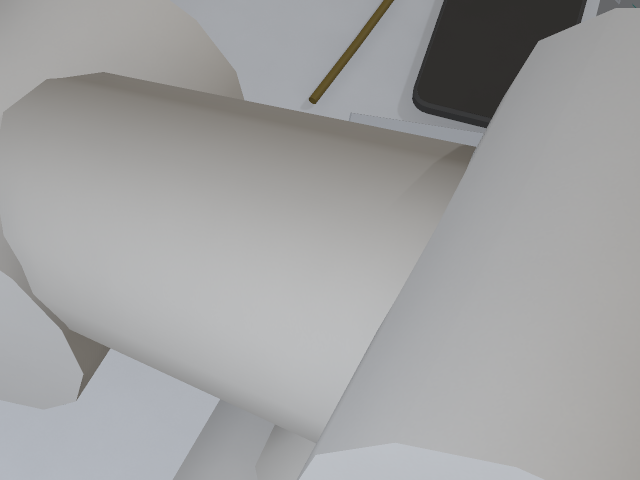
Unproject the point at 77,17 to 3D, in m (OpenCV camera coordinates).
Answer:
(-0.081, -0.074, 0.520)

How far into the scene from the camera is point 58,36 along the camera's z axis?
515 mm

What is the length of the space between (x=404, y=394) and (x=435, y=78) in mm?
524

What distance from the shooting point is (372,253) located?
350 millimetres

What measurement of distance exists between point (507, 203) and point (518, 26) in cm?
52.3

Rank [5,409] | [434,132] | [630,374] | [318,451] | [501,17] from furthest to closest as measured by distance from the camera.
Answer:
[501,17], [434,132], [5,409], [318,451], [630,374]

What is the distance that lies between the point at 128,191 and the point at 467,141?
343 millimetres

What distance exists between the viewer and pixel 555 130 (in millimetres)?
322

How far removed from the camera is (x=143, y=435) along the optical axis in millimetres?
692

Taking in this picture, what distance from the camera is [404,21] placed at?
2.733ft

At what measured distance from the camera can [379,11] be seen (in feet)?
2.725

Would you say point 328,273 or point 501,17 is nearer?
point 328,273

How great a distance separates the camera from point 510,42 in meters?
0.816

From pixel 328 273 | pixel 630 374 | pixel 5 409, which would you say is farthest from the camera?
pixel 5 409

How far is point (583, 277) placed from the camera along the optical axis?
0.291 metres

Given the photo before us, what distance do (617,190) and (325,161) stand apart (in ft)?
0.327

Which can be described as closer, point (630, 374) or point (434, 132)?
point (630, 374)

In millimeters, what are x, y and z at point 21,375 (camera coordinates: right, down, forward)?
(-102, 46, 531)

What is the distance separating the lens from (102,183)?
439mm

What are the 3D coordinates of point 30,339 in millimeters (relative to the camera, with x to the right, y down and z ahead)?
(-94, 32, 504)

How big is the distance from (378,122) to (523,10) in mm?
129

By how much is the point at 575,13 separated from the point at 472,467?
587 mm
